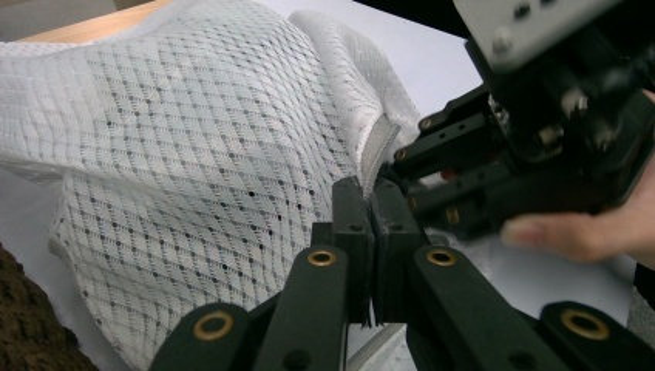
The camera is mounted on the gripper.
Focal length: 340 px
how far is the surface at (431, 146) from the surface at (200, 248) in real life
A rough figure will do. Use a full sentence.
Answer:
The distance of the surface at (200, 248) from the surface at (431, 146) is about 12 cm.
Not the pixel distance, the real one: how far is the surface at (533, 277) from the surface at (631, 212)? A rough figure will do. Use a full sentence.
Answer:
A straight line from the surface at (533, 277) to the surface at (631, 212) would be 8 cm long.
Check whether the surface at (533, 277) lies at a greater depth than the surface at (198, 245). (yes/no)
Answer:
yes
Estimate, in the real 3D scene, the distance from the surface at (592, 285) to the surface at (337, 246). A rough figure will do. Use a full sentence.
Answer:
The distance from the surface at (592, 285) to the surface at (337, 246) is 19 cm.
the surface at (200, 248) or the surface at (337, 246) nearer to camera
Use a full sentence.
Answer:
Looking at the surface at (200, 248) and the surface at (337, 246), the camera sits closer to the surface at (337, 246).
depth from camera for the surface at (631, 212)
A rough figure will do. Use a full sentence.
Answer:
The surface at (631, 212) is at a depth of 13 cm.
